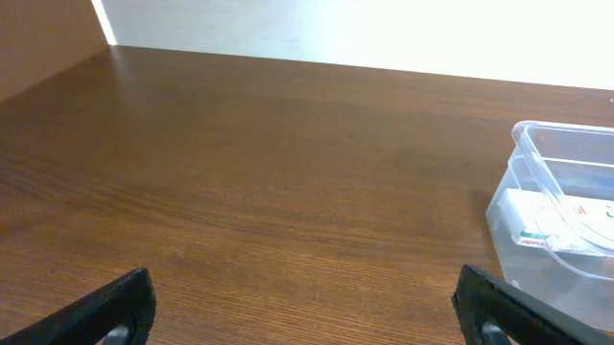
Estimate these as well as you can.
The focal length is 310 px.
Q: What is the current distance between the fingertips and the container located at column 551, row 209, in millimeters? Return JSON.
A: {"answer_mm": 182}
